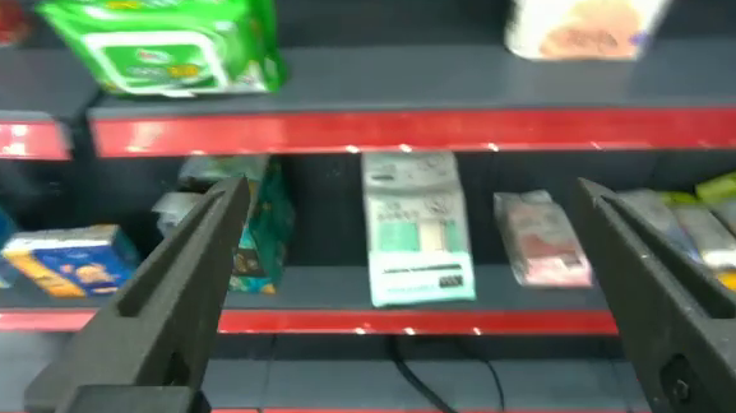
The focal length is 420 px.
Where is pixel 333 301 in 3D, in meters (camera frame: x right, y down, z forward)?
(-0.062, 0.173, 0.760)

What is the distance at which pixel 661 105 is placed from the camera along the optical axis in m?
0.398

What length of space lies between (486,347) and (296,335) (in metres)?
0.490

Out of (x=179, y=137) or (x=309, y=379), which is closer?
(x=179, y=137)

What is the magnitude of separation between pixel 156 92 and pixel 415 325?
0.524 meters

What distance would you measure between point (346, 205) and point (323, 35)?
0.414 metres

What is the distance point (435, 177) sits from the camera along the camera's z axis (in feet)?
2.507

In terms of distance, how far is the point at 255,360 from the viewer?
1058 millimetres

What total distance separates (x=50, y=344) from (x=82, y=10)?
3.353ft

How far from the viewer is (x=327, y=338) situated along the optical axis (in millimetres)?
1082

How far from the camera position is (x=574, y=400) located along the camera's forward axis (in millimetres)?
969

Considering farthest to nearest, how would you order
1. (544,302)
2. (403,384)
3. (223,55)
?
(403,384), (544,302), (223,55)

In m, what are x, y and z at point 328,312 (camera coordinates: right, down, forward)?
(-0.070, 0.191, 0.748)

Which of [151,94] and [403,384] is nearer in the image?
[151,94]

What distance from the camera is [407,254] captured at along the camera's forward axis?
2.363ft

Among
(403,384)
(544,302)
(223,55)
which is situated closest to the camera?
(223,55)

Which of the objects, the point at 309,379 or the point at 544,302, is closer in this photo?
the point at 544,302

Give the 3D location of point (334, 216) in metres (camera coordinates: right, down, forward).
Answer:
(-0.070, 0.021, 0.890)

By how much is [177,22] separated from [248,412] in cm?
89.4

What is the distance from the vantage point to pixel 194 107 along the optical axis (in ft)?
1.486

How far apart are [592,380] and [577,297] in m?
0.427

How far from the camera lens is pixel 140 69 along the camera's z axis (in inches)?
16.86

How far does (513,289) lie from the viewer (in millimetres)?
730
